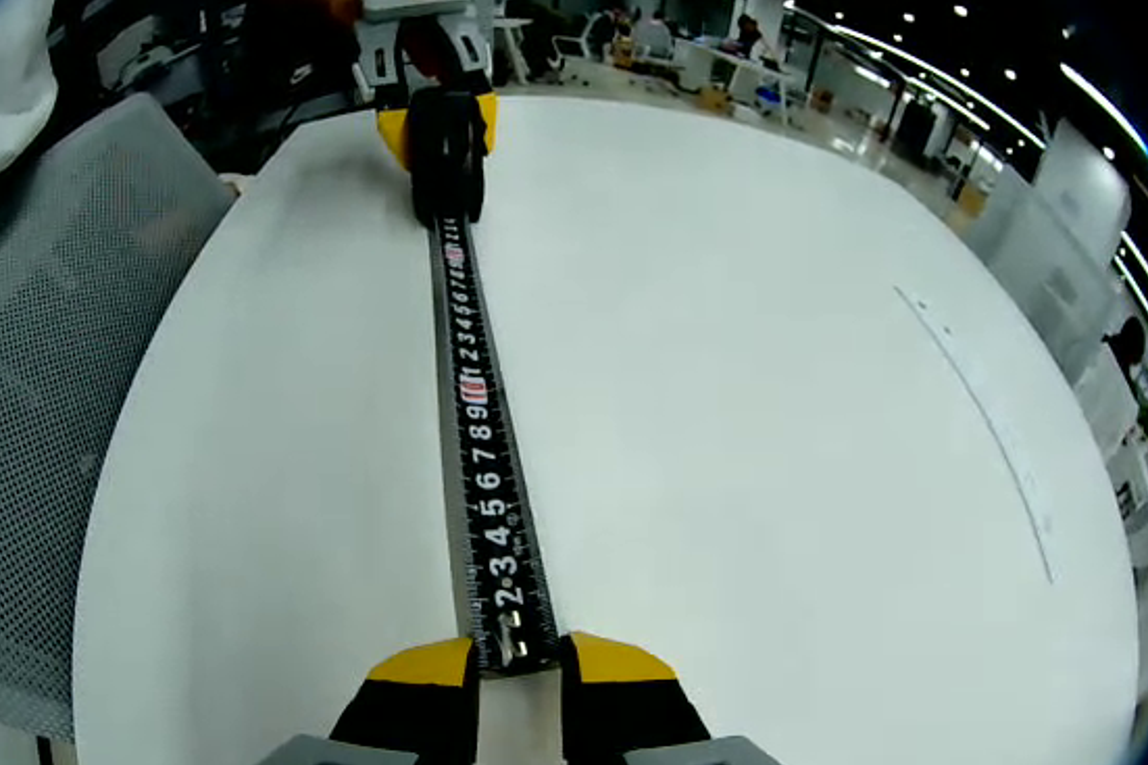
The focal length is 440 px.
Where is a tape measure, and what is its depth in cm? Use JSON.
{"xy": [490, 524], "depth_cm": 14.0}
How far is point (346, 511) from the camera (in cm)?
14.5
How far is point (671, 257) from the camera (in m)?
0.249
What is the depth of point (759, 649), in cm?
12.1
